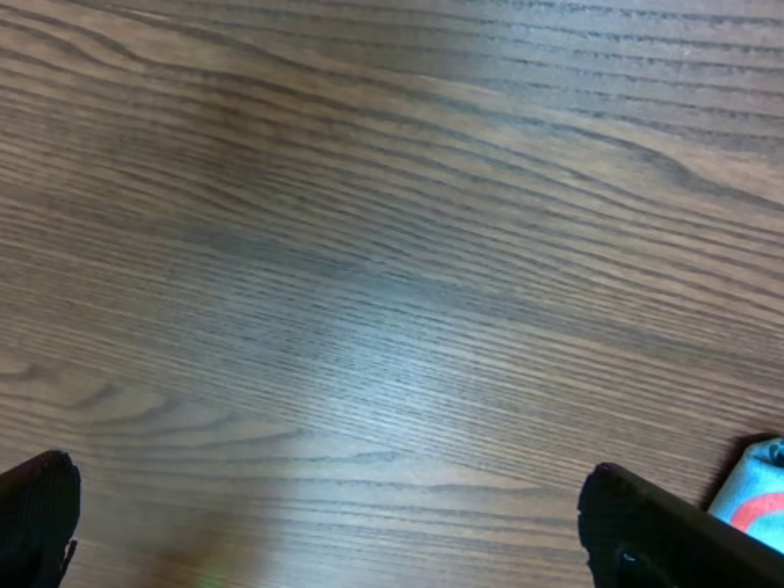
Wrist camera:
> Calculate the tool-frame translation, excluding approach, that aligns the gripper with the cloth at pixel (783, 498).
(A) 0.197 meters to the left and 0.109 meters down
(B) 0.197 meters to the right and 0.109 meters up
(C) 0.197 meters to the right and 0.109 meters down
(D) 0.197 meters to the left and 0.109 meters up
C
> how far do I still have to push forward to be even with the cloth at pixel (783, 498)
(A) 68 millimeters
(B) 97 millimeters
B
